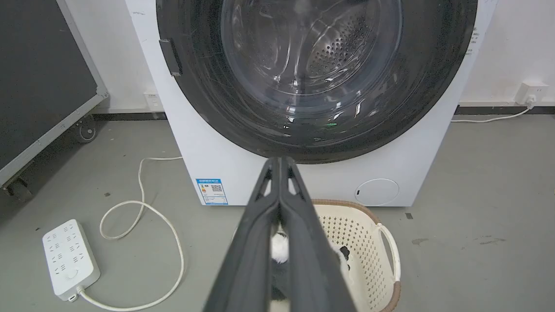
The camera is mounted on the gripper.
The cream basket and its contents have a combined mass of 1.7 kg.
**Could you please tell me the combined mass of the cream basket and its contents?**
1.7 kg

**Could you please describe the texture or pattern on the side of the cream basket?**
The side of the cream basket is covered in a pattern of small holes.

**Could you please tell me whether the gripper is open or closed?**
It appears closed.

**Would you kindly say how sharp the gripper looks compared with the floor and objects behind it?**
The gripper looks somewhat blurred, while the floor and objects behind it are clearer.

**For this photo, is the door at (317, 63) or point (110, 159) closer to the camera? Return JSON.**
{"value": "door at (317, 63)"}

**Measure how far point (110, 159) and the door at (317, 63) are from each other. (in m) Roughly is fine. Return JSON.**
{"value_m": 0.95}

